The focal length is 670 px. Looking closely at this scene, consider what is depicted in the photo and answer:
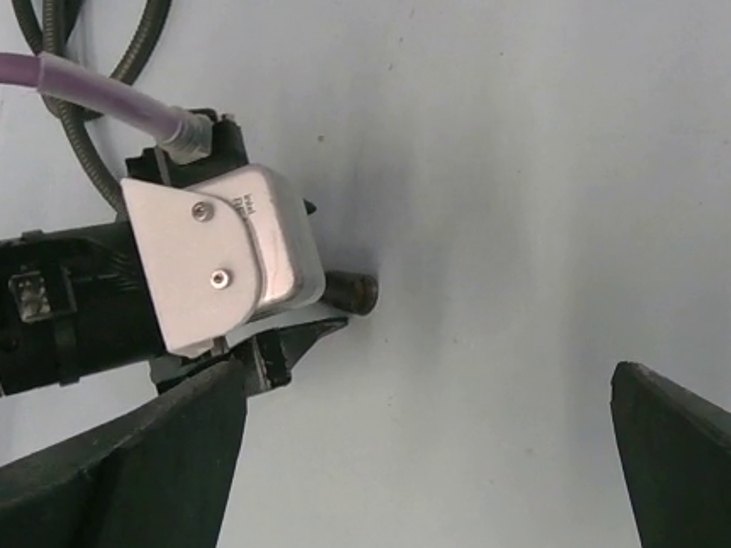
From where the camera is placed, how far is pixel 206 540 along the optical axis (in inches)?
4.97

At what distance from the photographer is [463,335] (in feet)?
1.060

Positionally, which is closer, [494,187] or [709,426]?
[709,426]

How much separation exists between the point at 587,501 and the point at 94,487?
0.801 ft

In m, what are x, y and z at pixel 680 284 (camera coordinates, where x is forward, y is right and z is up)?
(0.271, 0.134, -0.004)

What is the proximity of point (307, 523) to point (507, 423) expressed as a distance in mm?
130

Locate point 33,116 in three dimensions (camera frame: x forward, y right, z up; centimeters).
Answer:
(54.9, -25.9, 12.3)

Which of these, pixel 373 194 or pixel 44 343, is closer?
pixel 44 343

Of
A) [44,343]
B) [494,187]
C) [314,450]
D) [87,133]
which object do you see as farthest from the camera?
[87,133]

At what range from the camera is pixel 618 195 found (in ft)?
0.952

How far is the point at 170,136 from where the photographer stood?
0.637 feet

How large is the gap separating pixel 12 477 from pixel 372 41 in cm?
33.1

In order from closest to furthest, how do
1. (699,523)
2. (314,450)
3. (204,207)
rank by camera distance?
(699,523) < (204,207) < (314,450)

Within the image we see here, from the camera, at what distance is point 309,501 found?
0.360m

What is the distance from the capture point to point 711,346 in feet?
0.855

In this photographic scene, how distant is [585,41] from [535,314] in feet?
0.432

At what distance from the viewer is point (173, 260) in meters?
0.200

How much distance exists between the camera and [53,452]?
0.100m

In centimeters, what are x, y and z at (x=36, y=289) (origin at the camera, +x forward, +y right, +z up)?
(24.1, -11.3, -0.6)

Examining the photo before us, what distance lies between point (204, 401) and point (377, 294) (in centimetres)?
22.9

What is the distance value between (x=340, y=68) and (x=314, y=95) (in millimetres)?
22

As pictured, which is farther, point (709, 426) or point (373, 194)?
point (373, 194)

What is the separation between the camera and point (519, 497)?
297mm
